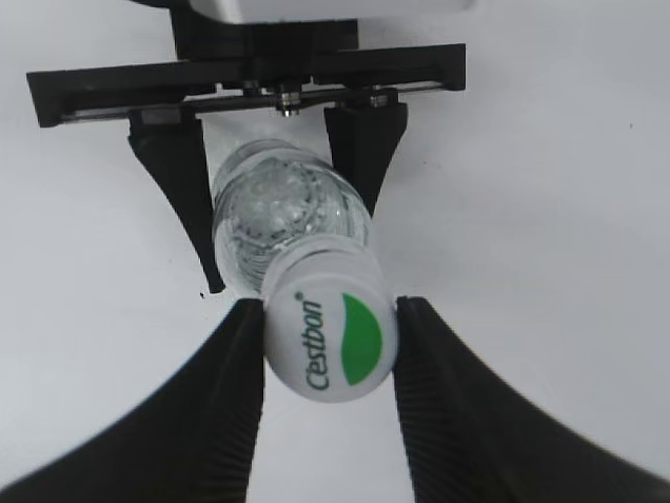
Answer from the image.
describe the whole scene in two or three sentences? A clear plastic bottle with a white Cestbon cap is seen from above, its cap end toward the camera. Black gripper parts sit on either side of the bottle, joined to a dark bar near the top of the frame. The background is a plain pale grey surface, with dark shapes at the bottom edge of the image.
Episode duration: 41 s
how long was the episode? The episode lasted 41 s.
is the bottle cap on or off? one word On
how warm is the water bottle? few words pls Can't tell from a photo.
How far apart, point to point, are the surface at <304, 199> and the white cap located at <329, 337>, in cm? Just the number. 7.3
